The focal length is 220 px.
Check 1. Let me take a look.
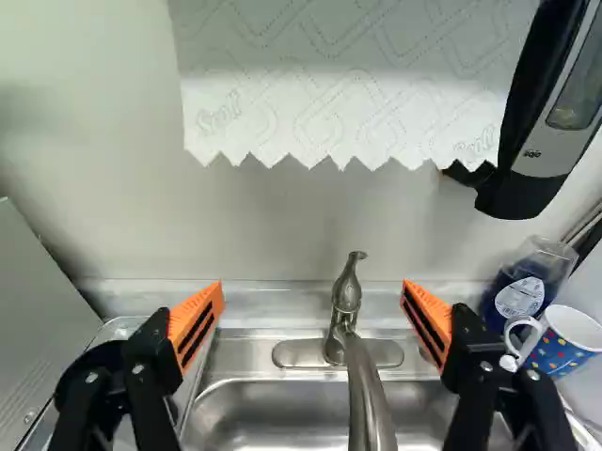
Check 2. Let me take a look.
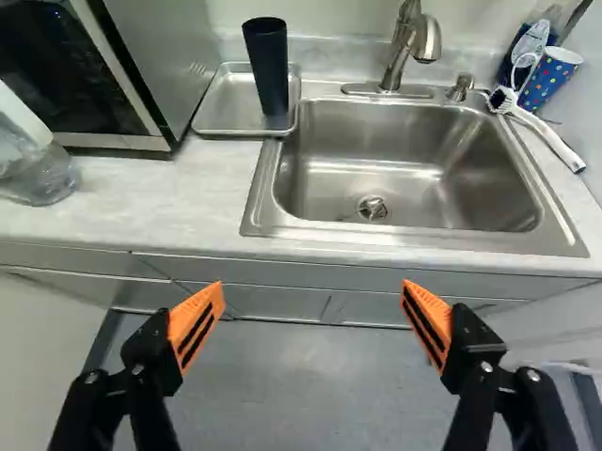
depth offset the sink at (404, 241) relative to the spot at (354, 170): -31.6 cm
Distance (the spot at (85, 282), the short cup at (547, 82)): 123.5 cm
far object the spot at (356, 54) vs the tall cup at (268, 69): the spot at (356, 54)
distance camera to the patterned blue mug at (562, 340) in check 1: 34.0 cm
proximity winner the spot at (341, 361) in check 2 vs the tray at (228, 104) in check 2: the tray at (228, 104) in check 2
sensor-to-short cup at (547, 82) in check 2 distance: 48.6 cm
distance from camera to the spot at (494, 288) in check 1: 44.1 cm
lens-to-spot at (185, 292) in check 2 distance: 56.7 cm
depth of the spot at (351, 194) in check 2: 65.9 cm
